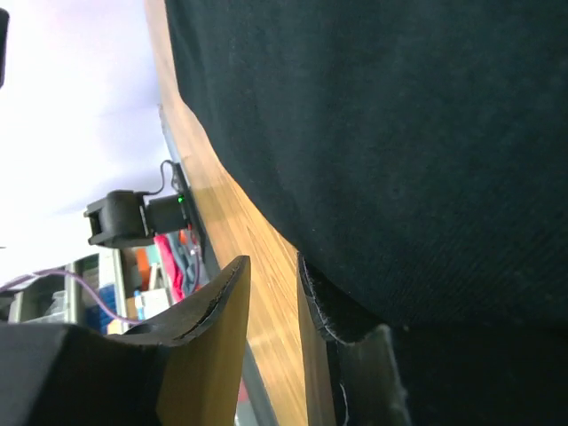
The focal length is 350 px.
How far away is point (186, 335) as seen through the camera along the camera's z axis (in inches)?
2.61

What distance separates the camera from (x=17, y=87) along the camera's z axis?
611 mm

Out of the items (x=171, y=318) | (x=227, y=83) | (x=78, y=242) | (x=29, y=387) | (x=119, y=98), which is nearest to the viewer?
(x=29, y=387)

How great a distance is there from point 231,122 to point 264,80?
0.148 ft

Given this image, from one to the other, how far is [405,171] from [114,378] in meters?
0.07

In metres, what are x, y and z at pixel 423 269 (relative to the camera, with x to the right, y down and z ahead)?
(0.034, 0.013, 0.085)

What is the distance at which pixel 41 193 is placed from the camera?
0.77m

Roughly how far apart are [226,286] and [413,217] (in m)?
0.06

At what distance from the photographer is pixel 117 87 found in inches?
26.40

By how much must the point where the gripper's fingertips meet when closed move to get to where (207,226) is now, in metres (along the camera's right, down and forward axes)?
(-0.095, -0.005, 0.298)

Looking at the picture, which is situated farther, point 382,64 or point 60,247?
point 60,247

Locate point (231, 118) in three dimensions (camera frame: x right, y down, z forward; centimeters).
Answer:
(-2.7, -4.8, 17.5)

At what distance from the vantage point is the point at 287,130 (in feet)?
0.43

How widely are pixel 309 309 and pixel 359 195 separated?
0.120ft

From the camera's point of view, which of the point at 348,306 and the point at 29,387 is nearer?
the point at 29,387

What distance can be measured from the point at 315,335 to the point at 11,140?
81.7 cm

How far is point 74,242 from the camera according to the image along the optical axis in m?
0.54

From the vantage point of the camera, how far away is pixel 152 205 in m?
0.56

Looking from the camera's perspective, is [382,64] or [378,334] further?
[382,64]

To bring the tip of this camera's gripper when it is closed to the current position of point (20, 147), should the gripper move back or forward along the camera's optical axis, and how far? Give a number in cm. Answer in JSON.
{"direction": "forward", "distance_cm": 53.3}

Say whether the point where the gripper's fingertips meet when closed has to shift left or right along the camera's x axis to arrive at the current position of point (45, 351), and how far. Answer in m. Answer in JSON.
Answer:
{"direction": "left", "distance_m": 0.017}

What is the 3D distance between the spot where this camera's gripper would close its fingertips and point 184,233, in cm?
49.4

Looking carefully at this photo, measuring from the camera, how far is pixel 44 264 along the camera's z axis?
550mm

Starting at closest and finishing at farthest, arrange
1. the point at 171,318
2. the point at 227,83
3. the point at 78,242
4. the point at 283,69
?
1. the point at 171,318
2. the point at 283,69
3. the point at 227,83
4. the point at 78,242

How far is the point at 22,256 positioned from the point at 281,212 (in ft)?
1.88

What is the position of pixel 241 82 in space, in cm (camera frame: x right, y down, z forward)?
(-1.9, -5.8, 15.3)

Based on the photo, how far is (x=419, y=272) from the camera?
87 mm
